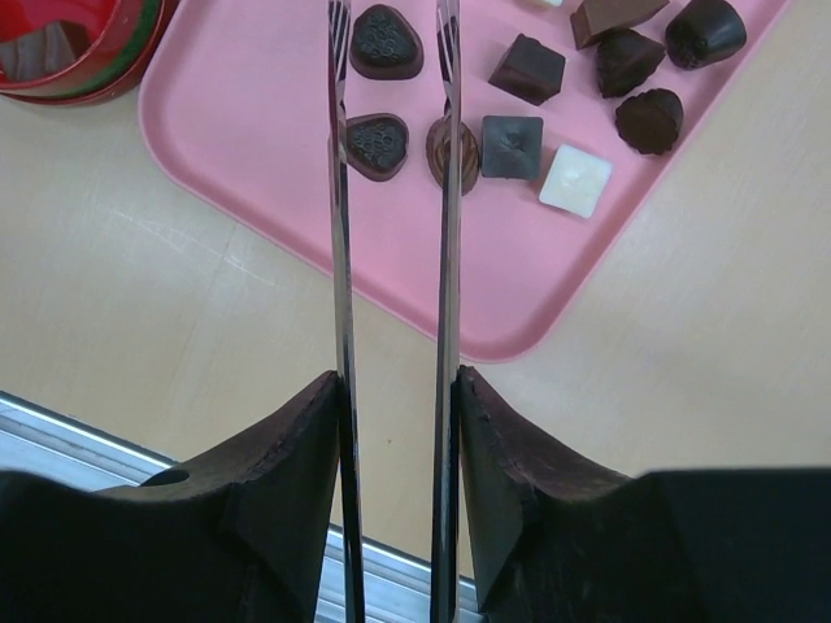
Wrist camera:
**Question:** If the picture were flipped upside down, would the cream-white square located at (578, 175) be above the dark chocolate located at (384, 52)?
**Answer:** yes

**Question:** A point further along the ray from the cream-white square located at (578, 175) past the dark chocolate located at (384, 52) lies on which side of the dark chocolate located at (384, 52), left or right?
**Answer:** left

**Question:** From the camera's viewpoint, on which side of the dark chocolate located at (384, 52) is the dark square located at (512, 139) located: right or left?
**Answer:** right

**Question:** After spinning the image a half circle, would the cream-white square located at (578, 175) lie left or right of centre?
**Answer:** left

